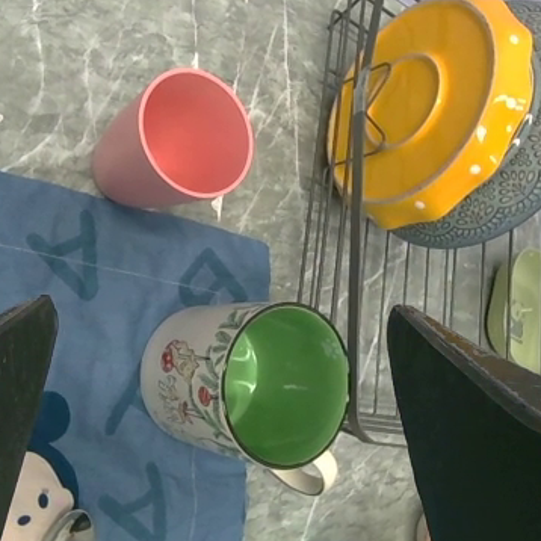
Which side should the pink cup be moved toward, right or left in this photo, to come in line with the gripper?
right
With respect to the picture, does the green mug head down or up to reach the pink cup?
up
